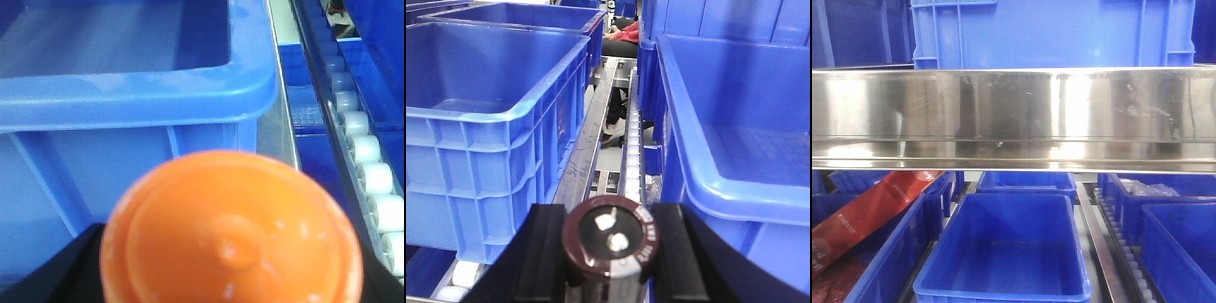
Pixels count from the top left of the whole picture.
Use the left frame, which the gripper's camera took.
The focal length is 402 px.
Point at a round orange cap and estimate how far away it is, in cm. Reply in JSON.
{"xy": [231, 241], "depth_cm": 7.5}
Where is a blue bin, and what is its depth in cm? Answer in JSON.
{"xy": [125, 86], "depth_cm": 15.7}
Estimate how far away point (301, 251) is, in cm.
7.5
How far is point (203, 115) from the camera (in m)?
0.156
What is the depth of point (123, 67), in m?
0.458
